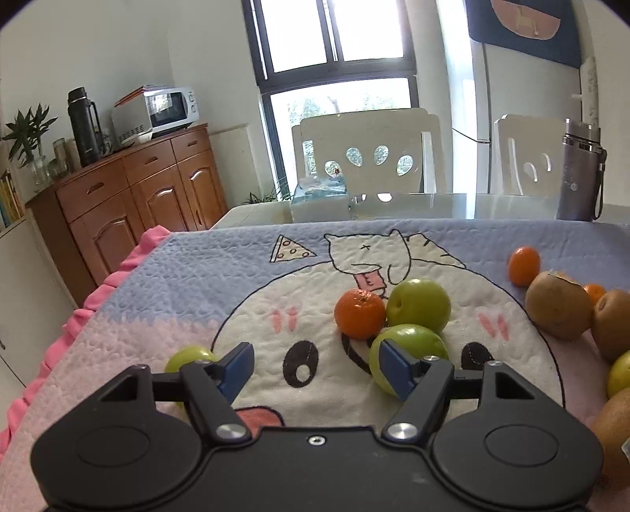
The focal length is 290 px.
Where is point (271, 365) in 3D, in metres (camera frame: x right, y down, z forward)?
(-0.035, 0.069, 0.216)

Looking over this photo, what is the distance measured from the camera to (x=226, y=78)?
1.567 metres

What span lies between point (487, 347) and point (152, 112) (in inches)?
65.42

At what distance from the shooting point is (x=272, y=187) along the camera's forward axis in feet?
6.598

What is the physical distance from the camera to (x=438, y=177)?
64.4 centimetres

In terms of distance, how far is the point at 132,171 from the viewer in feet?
3.620

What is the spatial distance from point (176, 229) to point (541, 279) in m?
1.598

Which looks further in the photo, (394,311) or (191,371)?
(394,311)

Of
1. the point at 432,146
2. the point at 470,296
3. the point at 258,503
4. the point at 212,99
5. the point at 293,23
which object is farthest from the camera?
the point at 212,99

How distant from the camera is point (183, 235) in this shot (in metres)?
0.438

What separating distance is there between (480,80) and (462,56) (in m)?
0.184

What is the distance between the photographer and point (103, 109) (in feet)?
3.613

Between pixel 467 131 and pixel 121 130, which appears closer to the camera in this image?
pixel 467 131

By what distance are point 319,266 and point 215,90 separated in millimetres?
1910

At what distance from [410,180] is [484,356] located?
56.6cm

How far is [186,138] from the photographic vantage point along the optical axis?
4.770 ft

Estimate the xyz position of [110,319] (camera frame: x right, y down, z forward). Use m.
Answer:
(-0.241, 0.052, 0.279)

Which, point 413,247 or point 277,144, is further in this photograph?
point 277,144

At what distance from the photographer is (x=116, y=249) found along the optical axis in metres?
1.063

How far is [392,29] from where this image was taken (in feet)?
4.188

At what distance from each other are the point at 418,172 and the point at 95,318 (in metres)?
0.706

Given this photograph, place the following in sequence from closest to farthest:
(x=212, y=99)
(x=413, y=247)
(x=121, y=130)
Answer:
(x=413, y=247), (x=121, y=130), (x=212, y=99)

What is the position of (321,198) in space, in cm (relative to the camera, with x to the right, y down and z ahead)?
(0.8, -12.2, 45.5)
